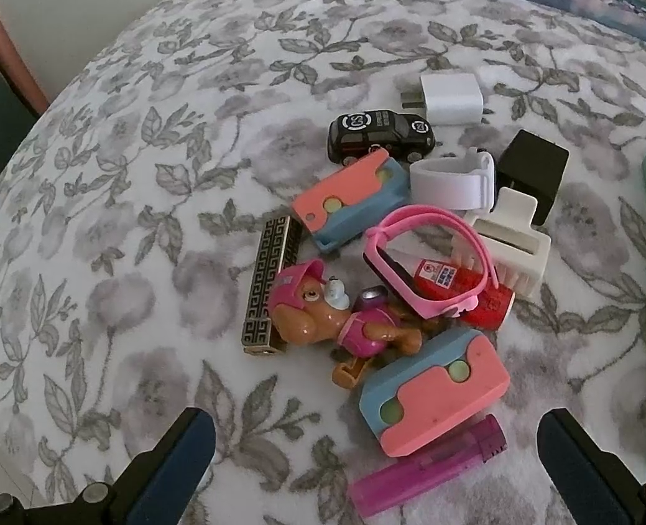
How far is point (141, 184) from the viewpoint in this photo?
0.299 meters

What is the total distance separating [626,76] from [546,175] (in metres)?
0.233

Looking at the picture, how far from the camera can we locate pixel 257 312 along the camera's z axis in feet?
0.671

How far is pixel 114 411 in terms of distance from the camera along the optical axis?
0.690 feet

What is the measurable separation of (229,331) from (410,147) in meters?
0.164

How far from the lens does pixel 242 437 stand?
0.189 meters

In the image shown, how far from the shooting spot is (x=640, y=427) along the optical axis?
0.142m

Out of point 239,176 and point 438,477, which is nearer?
point 438,477

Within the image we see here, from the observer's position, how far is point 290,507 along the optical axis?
0.167m

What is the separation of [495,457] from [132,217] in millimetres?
303

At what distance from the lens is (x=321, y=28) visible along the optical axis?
1.197 ft

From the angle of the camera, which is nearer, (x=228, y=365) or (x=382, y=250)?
(x=382, y=250)

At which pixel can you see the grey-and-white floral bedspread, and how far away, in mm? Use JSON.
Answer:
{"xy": [127, 185], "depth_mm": 304}

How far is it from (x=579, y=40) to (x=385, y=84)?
0.248 metres

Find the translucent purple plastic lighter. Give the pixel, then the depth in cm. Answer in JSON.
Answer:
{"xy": [426, 466], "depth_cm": 15.6}

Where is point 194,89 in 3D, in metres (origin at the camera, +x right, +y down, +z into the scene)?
(-0.136, -0.179, 0.351)

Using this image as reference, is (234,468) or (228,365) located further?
(228,365)

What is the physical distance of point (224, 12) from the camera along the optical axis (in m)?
0.448

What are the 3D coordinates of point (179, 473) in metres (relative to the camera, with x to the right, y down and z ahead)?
(-0.039, 0.053, 0.083)
